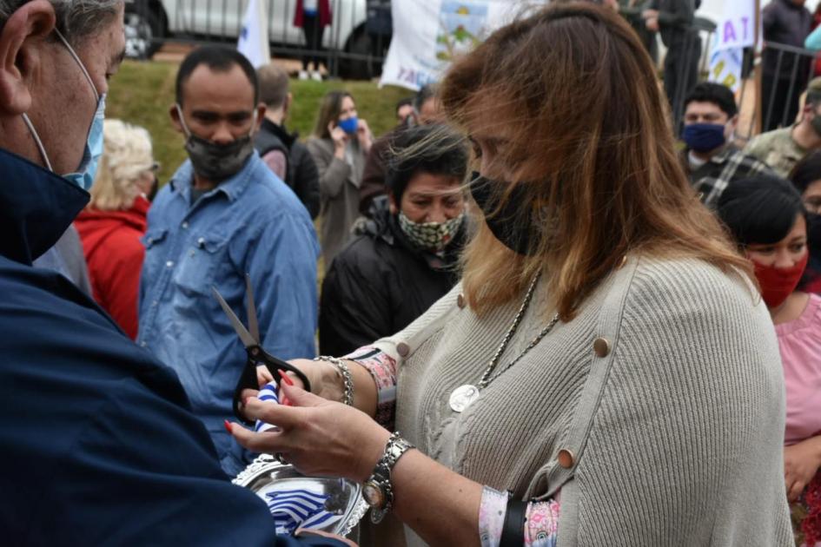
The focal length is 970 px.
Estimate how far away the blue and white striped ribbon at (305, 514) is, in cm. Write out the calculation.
Opposite edges: (274, 523), (340, 516)
Actual size ~ 12.3 cm
Apparent size = sqrt((340 - 274)**2 + (523 - 516)**2) = 66 px
Distance = focal length * actual size / apparent size = 970 * 12.3 / 66 = 180.8 cm
